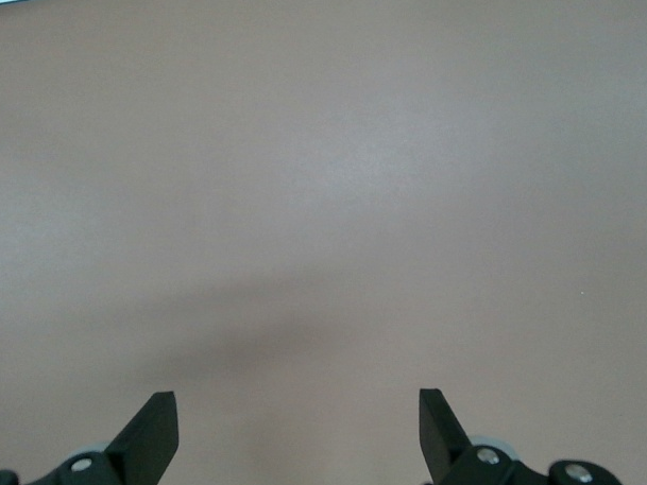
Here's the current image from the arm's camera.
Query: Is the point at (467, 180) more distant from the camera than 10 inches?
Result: yes
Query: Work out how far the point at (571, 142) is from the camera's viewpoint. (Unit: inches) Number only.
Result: 24.5
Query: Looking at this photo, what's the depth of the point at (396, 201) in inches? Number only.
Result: 24.6
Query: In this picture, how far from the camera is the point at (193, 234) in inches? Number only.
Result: 24.7
